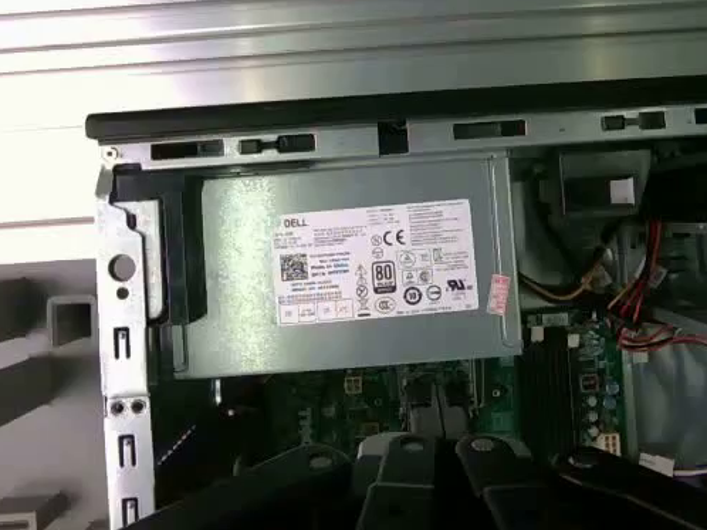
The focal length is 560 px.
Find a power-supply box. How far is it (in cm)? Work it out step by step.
Position in the image: (359, 270)
Opposite edges: (205, 275), (513, 253)
Apparent size = √((513 − 205)² + (275 − 253)²) = 309 px
True size ≈ 11.8 cm
Depth = focal length × true size ÷ apparent size = 560 × 11.8 ÷ 309 = 21.4 cm
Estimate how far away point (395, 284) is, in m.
0.21
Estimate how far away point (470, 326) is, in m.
0.21
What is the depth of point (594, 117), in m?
0.21
